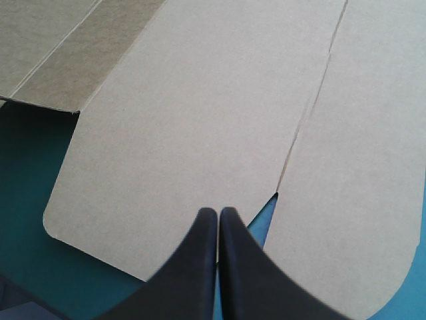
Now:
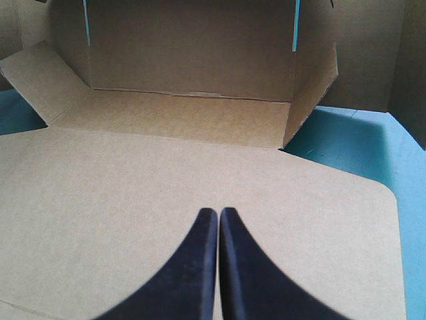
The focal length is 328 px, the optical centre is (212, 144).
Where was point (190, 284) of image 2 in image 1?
on the gripper
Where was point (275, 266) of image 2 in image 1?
on the gripper
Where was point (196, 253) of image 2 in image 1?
on the gripper
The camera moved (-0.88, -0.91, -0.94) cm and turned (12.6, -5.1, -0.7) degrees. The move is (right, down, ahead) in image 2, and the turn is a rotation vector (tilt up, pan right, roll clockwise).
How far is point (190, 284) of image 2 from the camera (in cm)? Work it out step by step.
Match in image 1: it moves with the camera, so can't triangulate
Depth by eye ≈ 7.2 cm
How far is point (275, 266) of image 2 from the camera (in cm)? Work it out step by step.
Match in image 1: it moves with the camera, so can't triangulate
Depth by eye ≈ 8.2 cm
